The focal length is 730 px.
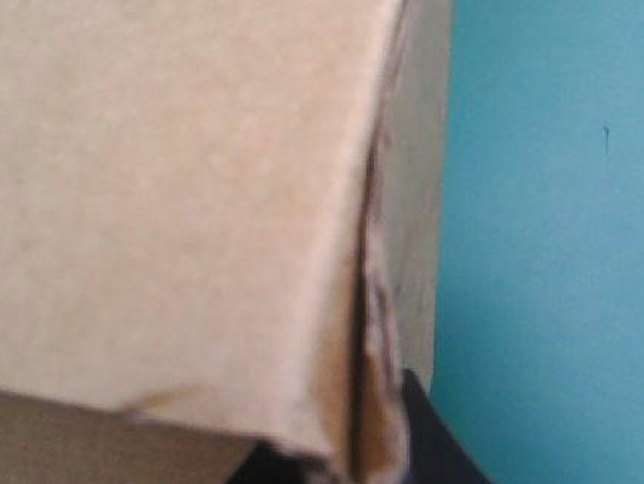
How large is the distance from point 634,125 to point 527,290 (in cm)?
7.9

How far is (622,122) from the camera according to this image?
29.3cm

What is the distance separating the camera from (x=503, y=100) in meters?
0.31

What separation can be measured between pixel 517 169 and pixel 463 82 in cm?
4.7

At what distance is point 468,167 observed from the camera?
1.006 feet

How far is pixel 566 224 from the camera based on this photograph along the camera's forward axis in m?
0.29

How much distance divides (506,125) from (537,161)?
21 millimetres

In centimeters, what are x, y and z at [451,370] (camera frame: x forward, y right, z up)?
(28.9, 5.1, -5.1)

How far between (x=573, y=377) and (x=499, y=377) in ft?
0.09

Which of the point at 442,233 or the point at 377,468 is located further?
the point at 442,233

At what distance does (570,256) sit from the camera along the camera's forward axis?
0.941 ft

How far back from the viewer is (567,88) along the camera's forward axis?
302mm

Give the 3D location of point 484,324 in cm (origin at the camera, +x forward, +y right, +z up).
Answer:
(29.0, 6.5, -3.3)

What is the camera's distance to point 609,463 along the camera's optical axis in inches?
10.50

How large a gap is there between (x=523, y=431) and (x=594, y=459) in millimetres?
26

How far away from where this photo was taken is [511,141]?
304mm

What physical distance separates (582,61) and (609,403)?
5.47 inches

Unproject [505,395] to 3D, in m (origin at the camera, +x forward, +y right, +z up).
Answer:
(0.282, 0.071, -0.059)

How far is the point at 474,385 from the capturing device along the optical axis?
28.6cm
